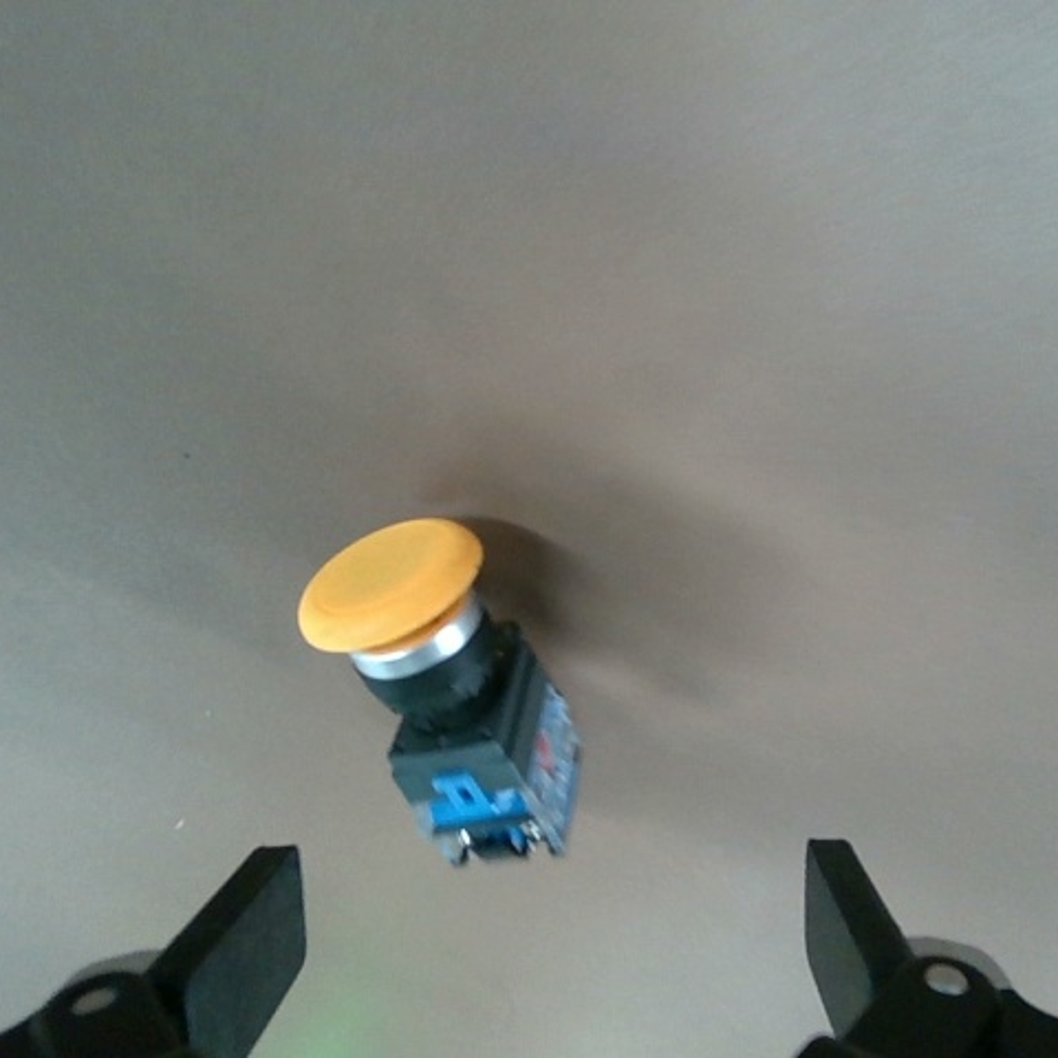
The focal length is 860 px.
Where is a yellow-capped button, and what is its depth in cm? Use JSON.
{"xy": [389, 589], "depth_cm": 16.7}
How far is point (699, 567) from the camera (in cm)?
19.1
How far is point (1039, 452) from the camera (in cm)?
16.8
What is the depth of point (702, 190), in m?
0.151
